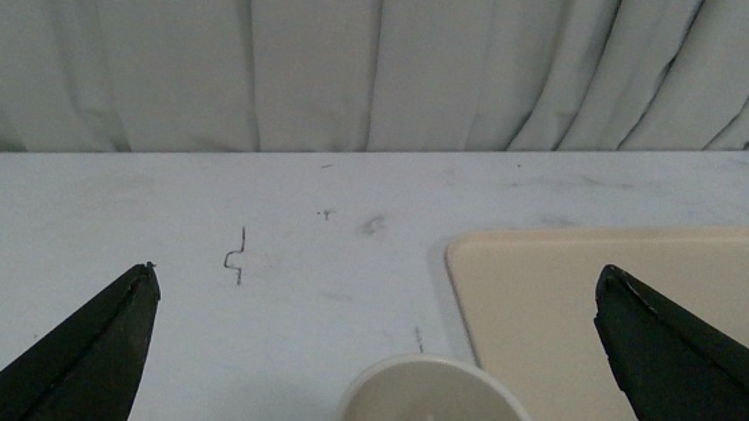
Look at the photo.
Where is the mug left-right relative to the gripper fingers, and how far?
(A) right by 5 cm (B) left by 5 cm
(A)

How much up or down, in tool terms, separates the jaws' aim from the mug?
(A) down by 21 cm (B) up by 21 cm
(A)

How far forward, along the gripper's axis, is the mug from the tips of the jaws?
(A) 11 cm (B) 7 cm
(A)

